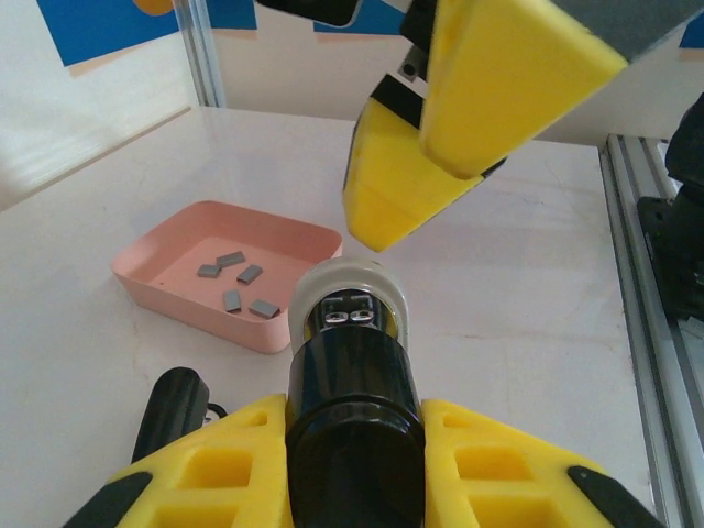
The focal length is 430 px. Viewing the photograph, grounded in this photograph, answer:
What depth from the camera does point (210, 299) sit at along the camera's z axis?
394 mm

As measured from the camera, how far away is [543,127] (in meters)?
0.090

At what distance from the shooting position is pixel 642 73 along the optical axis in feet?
1.989

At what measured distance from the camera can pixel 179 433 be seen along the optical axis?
0.233 meters

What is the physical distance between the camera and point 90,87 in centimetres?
63.6

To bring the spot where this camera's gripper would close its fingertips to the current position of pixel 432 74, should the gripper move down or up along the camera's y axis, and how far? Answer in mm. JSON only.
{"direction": "up", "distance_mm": 79}

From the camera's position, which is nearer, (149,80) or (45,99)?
(45,99)

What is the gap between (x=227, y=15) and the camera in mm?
771

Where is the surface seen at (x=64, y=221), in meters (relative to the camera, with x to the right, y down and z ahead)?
(-0.346, -0.050, 0.514)

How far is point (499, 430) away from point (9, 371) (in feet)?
1.318

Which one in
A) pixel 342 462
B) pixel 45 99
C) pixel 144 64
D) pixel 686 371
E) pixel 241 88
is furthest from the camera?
pixel 241 88

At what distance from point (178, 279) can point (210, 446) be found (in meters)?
0.377

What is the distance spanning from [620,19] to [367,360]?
8.5cm

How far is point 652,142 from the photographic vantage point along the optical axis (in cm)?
63.7

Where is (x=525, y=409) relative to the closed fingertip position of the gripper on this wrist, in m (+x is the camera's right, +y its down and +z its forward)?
(0.118, 0.067, 0.205)

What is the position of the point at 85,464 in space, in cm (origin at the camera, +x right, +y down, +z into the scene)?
(-17.3, 13.0, 27.6)

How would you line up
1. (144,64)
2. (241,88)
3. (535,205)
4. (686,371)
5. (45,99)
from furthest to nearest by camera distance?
(241,88), (144,64), (45,99), (535,205), (686,371)

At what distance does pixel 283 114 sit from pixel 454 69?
73.9 cm

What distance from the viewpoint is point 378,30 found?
2.288ft

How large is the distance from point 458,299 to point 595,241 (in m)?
0.182

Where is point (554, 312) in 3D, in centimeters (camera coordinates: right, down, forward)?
(17.4, 4.3, 37.0)

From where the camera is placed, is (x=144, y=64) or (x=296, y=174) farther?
(x=144, y=64)

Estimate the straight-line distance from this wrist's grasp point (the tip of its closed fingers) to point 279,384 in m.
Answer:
0.241

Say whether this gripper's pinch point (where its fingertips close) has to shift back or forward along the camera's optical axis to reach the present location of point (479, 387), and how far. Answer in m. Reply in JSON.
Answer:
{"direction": "forward", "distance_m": 0.219}

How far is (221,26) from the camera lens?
0.787 metres

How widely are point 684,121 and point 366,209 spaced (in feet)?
1.151

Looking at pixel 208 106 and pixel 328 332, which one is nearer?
pixel 328 332
